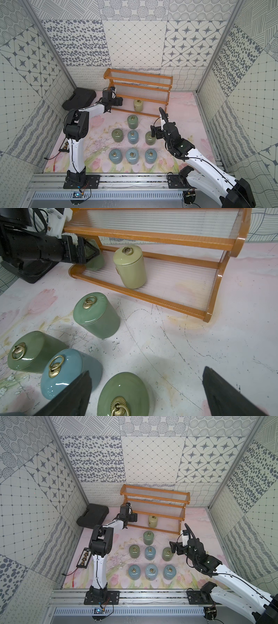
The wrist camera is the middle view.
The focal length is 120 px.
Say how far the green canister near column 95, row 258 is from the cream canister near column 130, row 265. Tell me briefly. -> ~0.193 metres
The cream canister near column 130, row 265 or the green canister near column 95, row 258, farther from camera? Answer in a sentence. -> The green canister, it's more distant.
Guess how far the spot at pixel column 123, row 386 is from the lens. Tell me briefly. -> 0.170 metres.
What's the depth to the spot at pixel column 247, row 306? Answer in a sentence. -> The spot at pixel column 247, row 306 sits about 0.267 metres away.
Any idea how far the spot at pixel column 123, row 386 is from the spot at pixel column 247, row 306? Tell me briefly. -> Somewhere around 0.323 metres.
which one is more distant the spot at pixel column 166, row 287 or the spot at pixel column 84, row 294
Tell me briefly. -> Farther: the spot at pixel column 84, row 294
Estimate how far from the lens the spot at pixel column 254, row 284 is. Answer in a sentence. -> I'd say 0.291 metres.
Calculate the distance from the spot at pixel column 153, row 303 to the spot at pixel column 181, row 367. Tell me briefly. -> Roughly 0.157 metres.
